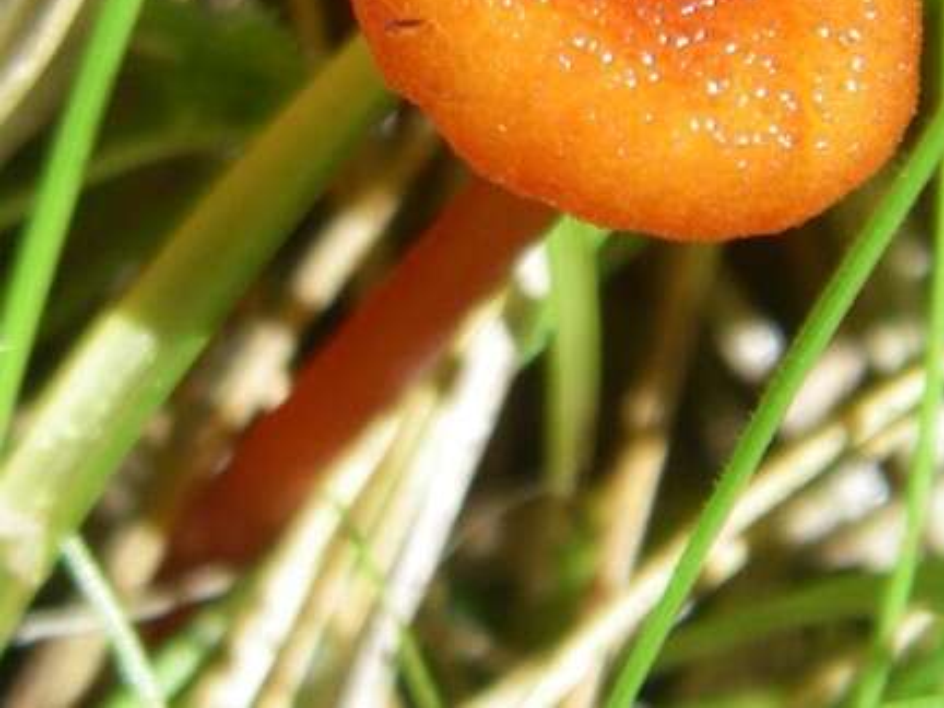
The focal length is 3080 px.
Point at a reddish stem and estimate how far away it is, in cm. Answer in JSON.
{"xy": [359, 372], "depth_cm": 8.5}
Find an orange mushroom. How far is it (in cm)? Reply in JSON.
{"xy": [593, 38], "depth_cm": 7.0}
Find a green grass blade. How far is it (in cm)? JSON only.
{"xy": [571, 352], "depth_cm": 8.8}
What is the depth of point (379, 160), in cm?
9.5
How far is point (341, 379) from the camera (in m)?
0.085
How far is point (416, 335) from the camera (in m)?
0.085
